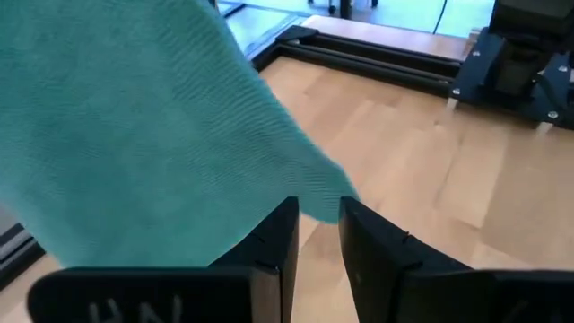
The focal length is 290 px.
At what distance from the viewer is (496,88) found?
37.4 cm

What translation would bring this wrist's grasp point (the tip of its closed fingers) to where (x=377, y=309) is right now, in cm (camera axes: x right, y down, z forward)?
(1.2, 1.7, -3.8)

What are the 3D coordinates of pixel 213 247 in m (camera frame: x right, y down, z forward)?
(-0.043, 0.047, 0.166)

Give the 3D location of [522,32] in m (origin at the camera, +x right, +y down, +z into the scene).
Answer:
(0.257, -0.145, 0.317)

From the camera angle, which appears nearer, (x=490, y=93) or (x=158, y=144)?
(x=158, y=144)

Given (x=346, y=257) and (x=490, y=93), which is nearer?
(x=346, y=257)

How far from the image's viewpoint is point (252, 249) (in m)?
0.067

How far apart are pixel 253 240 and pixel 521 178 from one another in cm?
35.8

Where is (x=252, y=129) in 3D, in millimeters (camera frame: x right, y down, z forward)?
(-16, -15, 125)

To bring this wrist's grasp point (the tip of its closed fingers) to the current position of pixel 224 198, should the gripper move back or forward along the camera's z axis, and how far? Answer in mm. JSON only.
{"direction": "forward", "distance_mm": 39}

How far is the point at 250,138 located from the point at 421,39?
507 millimetres

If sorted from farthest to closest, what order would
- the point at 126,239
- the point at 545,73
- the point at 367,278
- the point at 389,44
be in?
the point at 389,44 → the point at 545,73 → the point at 126,239 → the point at 367,278

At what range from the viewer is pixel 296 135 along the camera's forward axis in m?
0.123

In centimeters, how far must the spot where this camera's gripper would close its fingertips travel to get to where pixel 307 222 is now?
20.2

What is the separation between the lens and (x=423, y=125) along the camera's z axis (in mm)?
384

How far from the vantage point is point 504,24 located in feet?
1.063

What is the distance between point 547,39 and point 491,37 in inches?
6.56

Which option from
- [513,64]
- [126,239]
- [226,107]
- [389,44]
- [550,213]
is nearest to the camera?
[226,107]

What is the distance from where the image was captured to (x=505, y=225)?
11.07 inches

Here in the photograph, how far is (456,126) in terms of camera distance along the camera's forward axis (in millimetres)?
376

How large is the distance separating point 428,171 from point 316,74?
9.88 inches

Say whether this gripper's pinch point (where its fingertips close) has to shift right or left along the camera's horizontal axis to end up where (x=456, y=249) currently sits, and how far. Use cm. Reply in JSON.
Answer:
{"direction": "right", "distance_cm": 14.8}

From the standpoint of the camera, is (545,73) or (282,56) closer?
(545,73)

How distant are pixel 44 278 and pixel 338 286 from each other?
0.257 meters

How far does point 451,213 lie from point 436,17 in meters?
2.498

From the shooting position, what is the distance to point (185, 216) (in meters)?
0.156

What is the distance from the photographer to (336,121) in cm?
40.7
